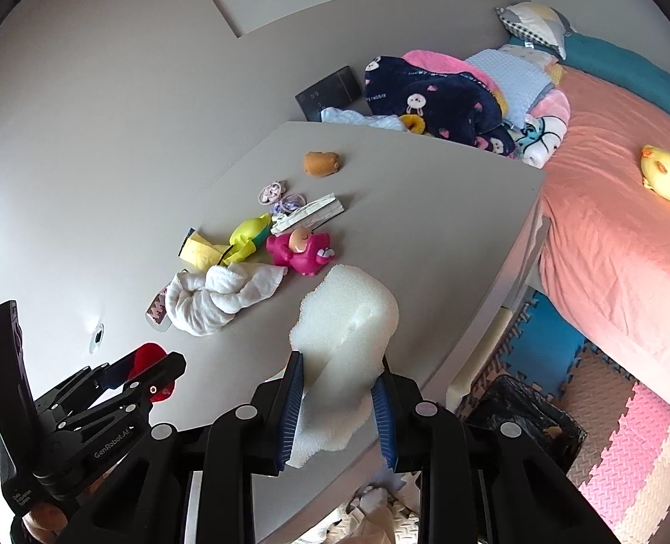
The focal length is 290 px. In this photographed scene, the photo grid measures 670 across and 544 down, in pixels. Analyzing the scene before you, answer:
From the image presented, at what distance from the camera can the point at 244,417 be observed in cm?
7.1

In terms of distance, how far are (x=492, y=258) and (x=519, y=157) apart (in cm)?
50.8

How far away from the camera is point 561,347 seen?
2.300ft

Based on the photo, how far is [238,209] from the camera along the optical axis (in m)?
0.392

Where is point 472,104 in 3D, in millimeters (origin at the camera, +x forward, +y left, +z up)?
(400, -243, 303)

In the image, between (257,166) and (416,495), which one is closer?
(257,166)

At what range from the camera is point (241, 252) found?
0.283 meters

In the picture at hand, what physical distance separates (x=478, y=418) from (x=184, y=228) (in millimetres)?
825

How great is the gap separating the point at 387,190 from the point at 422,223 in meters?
0.064

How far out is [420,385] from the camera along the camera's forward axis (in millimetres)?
178

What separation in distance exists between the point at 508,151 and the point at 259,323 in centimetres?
55.7

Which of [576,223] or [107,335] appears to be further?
[576,223]

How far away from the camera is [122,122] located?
0.327 meters

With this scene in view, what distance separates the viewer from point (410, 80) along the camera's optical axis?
471 mm

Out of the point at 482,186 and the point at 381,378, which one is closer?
the point at 381,378

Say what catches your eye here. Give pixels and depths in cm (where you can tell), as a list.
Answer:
- heart [149, 353]: 17.8 cm
- pink bed [614, 253]
- black lined bin [526, 415]: 56.4 cm

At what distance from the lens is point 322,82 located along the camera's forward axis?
52.7cm

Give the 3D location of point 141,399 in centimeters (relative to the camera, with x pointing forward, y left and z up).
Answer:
(12.5, 11.4, -7.3)
